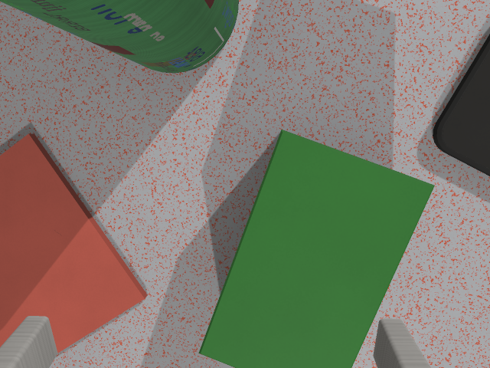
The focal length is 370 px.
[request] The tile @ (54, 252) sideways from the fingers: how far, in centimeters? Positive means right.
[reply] -9.8
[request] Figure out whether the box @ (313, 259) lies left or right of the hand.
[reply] right
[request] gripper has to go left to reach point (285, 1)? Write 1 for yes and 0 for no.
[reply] 0
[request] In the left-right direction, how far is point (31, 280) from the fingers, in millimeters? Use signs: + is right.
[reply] -113
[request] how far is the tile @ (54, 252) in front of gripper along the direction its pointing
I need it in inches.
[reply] 3.9
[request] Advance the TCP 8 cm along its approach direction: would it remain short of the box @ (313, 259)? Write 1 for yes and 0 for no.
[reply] 0
